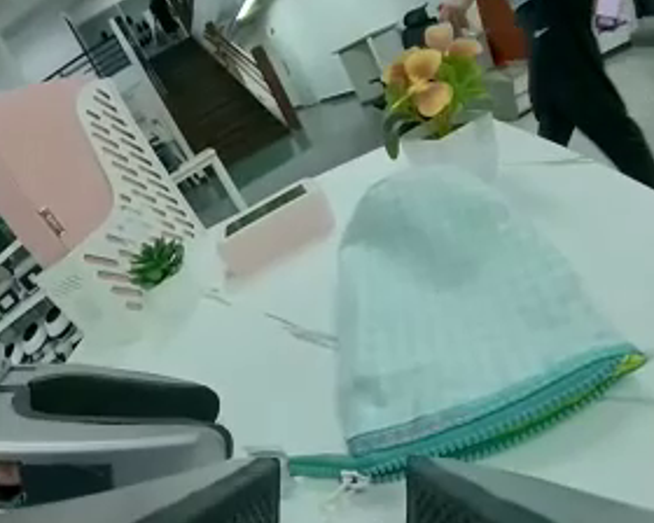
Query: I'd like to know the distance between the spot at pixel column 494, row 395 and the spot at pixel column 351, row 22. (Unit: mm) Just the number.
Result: 4664
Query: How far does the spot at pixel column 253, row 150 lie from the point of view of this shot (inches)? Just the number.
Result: 181.9
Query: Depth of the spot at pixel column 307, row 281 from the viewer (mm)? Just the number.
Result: 324
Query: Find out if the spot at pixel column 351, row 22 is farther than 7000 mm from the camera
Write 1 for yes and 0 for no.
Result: 0
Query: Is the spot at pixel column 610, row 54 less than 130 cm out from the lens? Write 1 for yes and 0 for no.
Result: 0
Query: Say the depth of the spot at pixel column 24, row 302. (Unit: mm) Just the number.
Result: 2203
